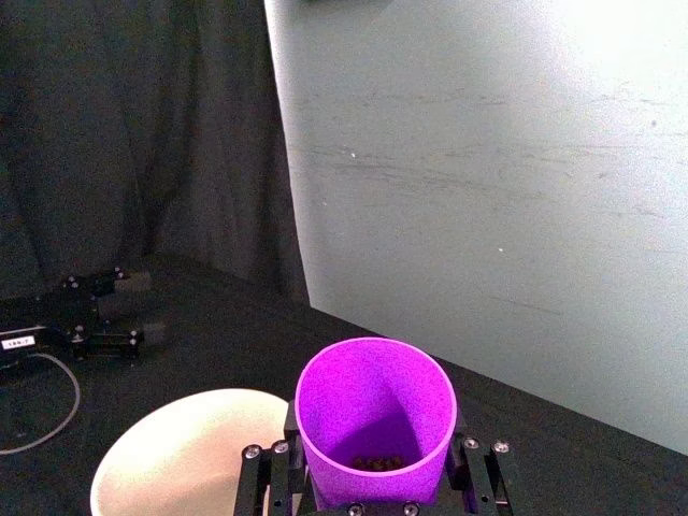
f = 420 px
nearest to cam (pixel (141, 19)|pixel (667, 125)): Pixel (667, 125)
nearer to lens (pixel (435, 46) / pixel (330, 231)): Pixel (435, 46)
viewer distance to pixel (577, 74): 57.1 cm
pixel (385, 479) distance from viewpoint: 11.6 cm
pixel (349, 411) depth value: 16.6 cm
